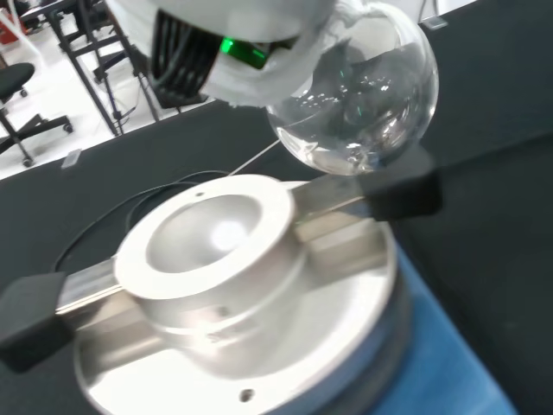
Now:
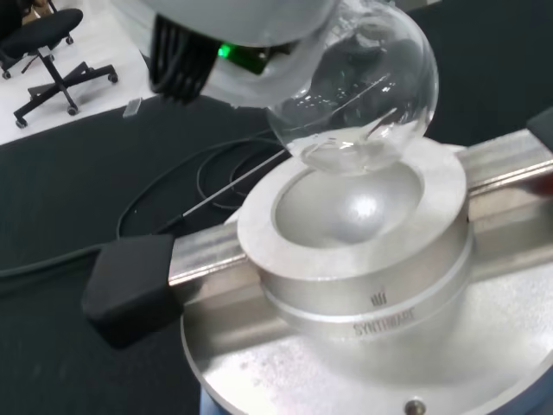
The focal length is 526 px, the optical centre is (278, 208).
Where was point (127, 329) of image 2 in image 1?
[22, 356]
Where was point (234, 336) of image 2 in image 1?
[118, 354]
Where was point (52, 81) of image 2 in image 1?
[6, 134]
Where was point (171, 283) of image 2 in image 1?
[58, 313]
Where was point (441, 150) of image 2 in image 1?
[278, 187]
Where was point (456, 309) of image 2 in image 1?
[291, 314]
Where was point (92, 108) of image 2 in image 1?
[45, 159]
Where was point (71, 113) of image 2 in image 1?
[26, 165]
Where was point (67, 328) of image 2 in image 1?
[0, 373]
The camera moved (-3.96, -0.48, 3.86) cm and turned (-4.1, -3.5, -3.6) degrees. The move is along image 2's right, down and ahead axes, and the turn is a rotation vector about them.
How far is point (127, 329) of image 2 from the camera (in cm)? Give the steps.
Match in image 1: (22, 356)
Lens distortion: small
With the camera's turn undone = (22, 356) rotated by (4.1, 3.5, 3.6) degrees = (57, 298)
Parallax in x = 57 - 127 = -70 px
Pixels from centre = 57 - 278 = -221 px
Depth = (focal length · move right - pixels from centre · move ahead) / parallax = (526 · (-3.96) - (-221) · 3.86) / (-70) = (-2082.96 - (-853.06)) / (-70) = -1229.9 / (-70) = 17.6 cm
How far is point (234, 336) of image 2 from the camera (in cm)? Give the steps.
Match in image 1: (118, 354)
Lens distortion: small
With the camera's turn undone = (118, 354) rotated by (4.1, 3.5, 3.6) degrees = (147, 303)
Parallax in x = 147 - 234 = -87 px
Pixels from centre = 147 - 278 = -131 px
Depth = (focal length · move right - pixels from centre · move ahead) / parallax = (526 · (-3.96) - (-131) · 3.86) / (-87) = (-2082.96 - (-505.66)) / (-87) = -1577.3 / (-87) = 18.1 cm
